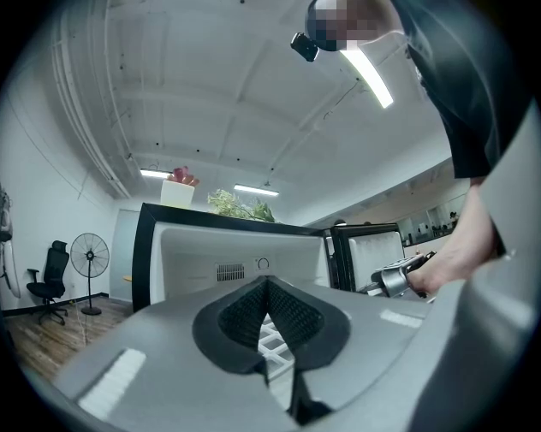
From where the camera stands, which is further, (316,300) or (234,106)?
(234,106)

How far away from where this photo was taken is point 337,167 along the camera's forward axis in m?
3.620

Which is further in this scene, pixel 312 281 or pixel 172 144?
pixel 172 144

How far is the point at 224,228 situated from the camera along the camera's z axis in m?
0.185

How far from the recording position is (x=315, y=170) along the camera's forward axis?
4.200 m

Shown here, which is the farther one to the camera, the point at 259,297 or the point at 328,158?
the point at 328,158

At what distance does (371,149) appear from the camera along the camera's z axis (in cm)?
270.4

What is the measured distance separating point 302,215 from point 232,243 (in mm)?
4774

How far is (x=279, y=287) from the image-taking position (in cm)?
9.0

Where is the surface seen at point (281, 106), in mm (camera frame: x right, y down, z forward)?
(223, -2320, 2242)

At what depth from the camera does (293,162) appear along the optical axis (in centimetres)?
377.7

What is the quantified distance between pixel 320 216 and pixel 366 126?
9.671 ft

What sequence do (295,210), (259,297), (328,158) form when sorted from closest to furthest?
(259,297)
(328,158)
(295,210)

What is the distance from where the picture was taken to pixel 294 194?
525.2 cm

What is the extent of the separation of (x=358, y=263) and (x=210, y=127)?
351.3 cm

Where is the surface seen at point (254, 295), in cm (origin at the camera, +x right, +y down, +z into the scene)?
(-1.2, 6.1, 8.9)

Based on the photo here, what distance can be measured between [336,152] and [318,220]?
7.391 feet

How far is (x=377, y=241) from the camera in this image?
0.378 m

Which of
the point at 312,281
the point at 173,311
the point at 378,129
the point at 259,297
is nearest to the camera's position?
the point at 173,311

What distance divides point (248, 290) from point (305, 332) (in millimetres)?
47

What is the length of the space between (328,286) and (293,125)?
11.102 ft

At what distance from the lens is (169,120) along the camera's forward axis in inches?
79.89

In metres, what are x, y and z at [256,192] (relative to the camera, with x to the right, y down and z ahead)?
(-0.404, -0.686, 3.635)
